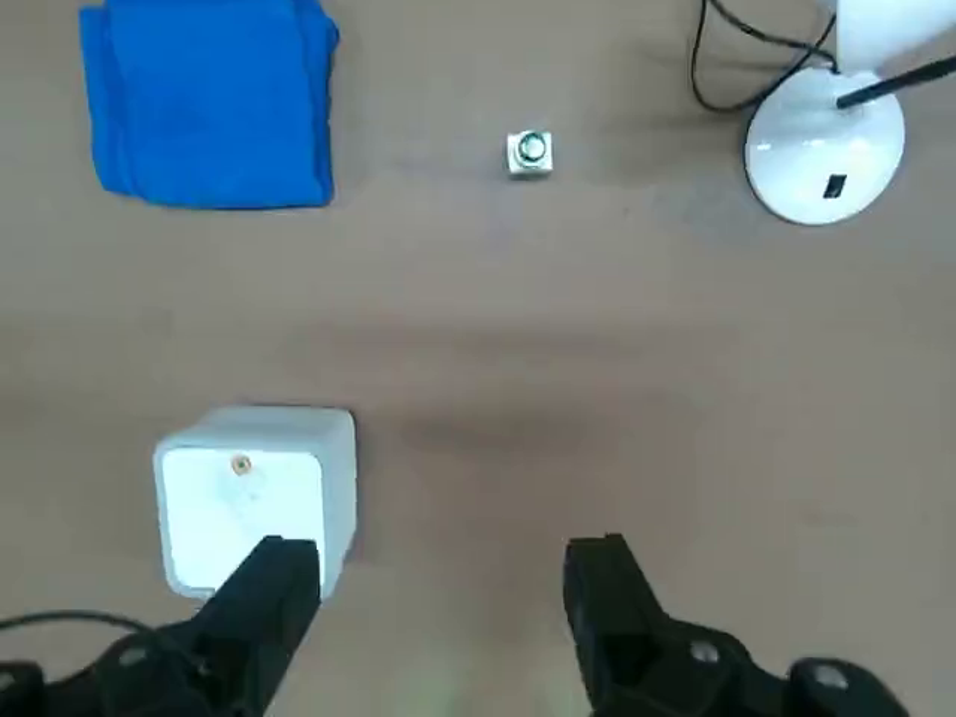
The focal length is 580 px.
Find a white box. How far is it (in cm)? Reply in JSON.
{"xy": [257, 495], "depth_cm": 48.4}
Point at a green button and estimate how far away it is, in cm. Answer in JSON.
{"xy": [529, 151], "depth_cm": 46.3}
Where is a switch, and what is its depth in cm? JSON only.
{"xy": [832, 187], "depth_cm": 52.1}
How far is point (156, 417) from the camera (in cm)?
59.1
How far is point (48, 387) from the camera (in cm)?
58.4
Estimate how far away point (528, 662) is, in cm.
65.7
